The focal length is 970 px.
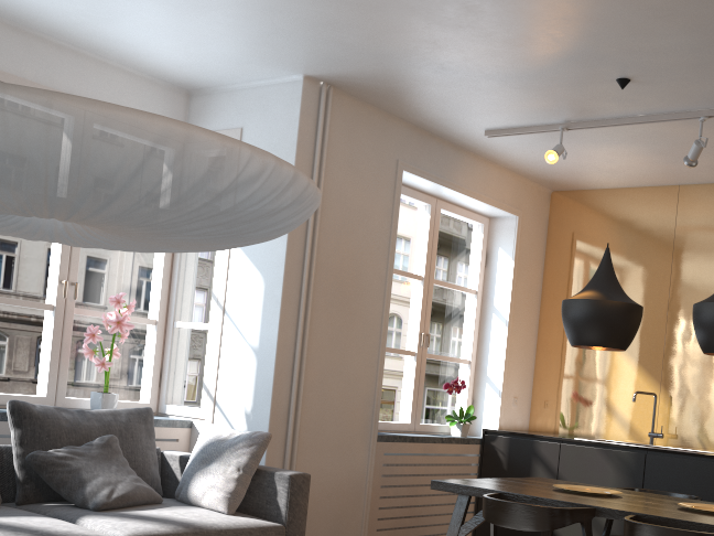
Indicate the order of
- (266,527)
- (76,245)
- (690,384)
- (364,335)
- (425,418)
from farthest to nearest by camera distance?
(425,418) > (690,384) > (364,335) > (266,527) > (76,245)

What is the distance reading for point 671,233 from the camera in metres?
7.02

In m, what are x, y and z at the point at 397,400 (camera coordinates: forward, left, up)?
(51.48, -2.13, -7.05)

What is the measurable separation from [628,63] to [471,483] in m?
2.19

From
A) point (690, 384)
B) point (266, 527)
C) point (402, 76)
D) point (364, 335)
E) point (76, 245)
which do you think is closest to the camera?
point (76, 245)

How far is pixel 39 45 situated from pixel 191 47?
0.80 m

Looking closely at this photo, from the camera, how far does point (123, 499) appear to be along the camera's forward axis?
4.45 metres

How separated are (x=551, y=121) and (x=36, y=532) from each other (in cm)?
372

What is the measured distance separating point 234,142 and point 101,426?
2.95 meters

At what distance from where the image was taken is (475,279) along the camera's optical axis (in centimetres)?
1748

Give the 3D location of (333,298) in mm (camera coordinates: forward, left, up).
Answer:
(5769, 137, -181)

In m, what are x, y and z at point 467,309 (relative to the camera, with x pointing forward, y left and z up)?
(28.91, -3.30, -1.22)

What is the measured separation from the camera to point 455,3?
4.36 metres

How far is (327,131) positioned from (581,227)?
2.66m

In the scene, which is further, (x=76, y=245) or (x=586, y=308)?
(x=586, y=308)

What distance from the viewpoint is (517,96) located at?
5.50 metres

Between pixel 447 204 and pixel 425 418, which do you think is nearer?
pixel 447 204

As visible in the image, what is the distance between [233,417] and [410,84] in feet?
6.92

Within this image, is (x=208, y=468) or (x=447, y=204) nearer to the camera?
(x=208, y=468)

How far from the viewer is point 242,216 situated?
258cm

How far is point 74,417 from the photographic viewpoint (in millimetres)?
4836

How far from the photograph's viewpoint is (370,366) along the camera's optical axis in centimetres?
603

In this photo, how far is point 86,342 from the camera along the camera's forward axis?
18.0 feet
